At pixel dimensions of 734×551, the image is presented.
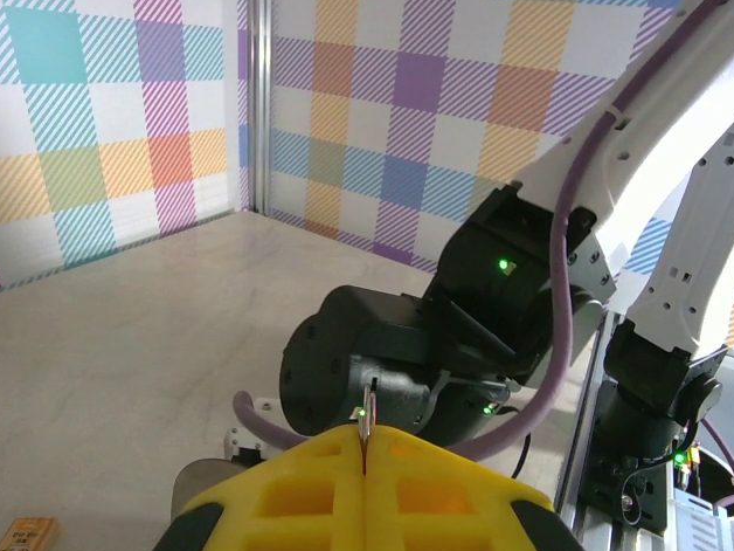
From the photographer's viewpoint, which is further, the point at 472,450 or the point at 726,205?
the point at 726,205

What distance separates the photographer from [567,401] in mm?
537

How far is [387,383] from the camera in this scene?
0.665 ft

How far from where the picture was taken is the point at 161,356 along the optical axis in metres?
0.526

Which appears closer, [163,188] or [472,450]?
[472,450]

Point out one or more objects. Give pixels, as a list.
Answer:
- keys (367, 414)

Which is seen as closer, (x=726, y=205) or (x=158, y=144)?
(x=726, y=205)

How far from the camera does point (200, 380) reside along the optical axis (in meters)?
0.498

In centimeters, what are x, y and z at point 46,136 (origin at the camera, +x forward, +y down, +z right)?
(62.7, -19.4, -44.6)

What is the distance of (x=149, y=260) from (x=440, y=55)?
1.893 ft

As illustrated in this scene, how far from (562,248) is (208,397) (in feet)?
1.293

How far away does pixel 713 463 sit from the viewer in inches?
18.51

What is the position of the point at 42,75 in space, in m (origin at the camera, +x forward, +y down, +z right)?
(0.603, -0.267, -0.434)

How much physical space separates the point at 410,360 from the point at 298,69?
823 millimetres

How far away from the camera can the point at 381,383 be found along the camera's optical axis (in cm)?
20.1

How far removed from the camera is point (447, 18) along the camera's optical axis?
724 mm

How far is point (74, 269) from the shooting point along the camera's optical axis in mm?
678

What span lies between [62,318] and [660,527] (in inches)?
26.76
